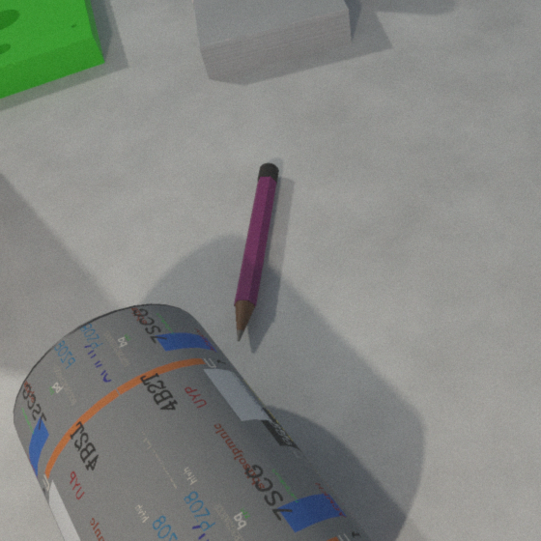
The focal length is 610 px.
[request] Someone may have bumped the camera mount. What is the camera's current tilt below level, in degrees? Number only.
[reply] 51
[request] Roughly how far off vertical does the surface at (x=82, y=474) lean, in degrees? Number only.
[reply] 59
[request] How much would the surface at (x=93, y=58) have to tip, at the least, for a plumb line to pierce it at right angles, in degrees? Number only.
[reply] 90
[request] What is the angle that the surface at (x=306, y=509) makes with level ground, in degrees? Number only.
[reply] 46
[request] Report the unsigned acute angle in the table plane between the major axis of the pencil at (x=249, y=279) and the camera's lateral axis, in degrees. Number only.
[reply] 83
